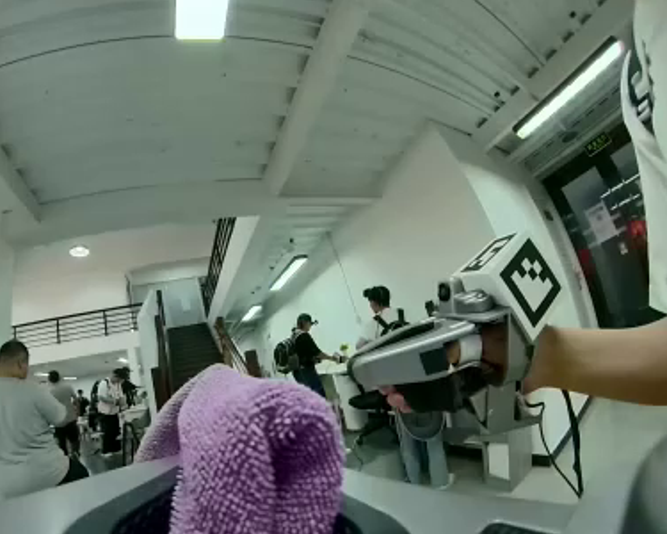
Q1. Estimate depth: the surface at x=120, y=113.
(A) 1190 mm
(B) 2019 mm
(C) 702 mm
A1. (A) 1190 mm

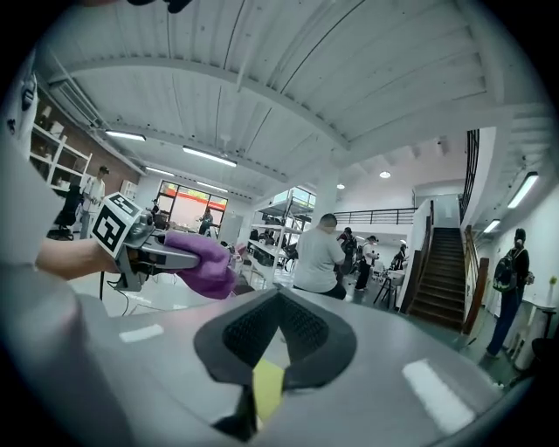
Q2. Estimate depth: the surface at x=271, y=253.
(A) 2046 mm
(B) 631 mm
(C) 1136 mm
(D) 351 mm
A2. (A) 2046 mm

